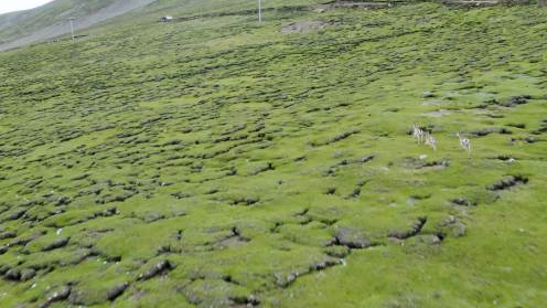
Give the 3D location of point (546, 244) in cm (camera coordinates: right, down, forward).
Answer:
(795, 263, 1224)

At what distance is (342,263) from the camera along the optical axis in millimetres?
13039

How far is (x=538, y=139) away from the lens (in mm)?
20092

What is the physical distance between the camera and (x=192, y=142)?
30.1 metres

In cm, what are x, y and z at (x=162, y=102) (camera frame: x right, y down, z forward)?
(-1177, -552, 4643)

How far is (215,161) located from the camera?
25.3m

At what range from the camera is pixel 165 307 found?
12.2 meters

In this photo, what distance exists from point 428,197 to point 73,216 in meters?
15.9

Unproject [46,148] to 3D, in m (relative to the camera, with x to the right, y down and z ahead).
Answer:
(-18.48, -0.44, 35.89)

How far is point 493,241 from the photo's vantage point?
502 inches

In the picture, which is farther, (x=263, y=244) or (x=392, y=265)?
(x=263, y=244)

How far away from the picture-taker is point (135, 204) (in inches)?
816

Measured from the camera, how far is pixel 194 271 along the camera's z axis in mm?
13852

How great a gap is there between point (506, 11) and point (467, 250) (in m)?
57.9

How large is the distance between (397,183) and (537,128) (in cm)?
949

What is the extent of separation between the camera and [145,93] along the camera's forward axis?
52.5 m

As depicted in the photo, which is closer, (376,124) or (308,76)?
(376,124)

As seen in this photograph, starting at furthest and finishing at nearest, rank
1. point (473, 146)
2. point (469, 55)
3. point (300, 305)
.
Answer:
point (469, 55), point (473, 146), point (300, 305)

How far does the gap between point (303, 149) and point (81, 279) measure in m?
13.4

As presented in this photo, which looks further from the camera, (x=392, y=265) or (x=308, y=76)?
(x=308, y=76)

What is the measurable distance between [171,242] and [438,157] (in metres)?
12.2

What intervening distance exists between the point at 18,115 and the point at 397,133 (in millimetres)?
47478

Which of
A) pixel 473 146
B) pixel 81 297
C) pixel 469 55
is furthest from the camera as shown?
pixel 469 55
